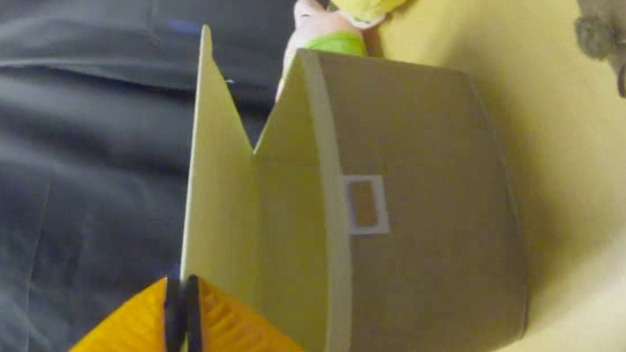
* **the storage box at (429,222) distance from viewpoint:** 22 centimeters.
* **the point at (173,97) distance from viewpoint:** 86 centimeters.
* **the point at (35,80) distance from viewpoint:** 74 centimeters.
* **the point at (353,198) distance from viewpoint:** 21 centimeters.
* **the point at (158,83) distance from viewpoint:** 87 centimeters.
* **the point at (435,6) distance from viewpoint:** 36 centimeters.
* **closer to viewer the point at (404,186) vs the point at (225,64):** The point at (404,186).
